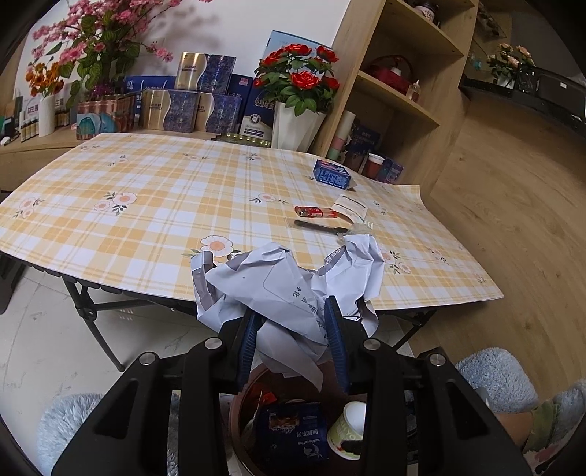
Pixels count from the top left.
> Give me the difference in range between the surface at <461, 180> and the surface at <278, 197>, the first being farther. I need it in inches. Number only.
11.2
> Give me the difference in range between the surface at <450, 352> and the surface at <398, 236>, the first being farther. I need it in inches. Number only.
7.0
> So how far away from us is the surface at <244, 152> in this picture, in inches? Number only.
22.5
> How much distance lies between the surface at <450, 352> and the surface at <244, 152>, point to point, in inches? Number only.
39.0
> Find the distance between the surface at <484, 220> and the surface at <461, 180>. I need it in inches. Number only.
7.8
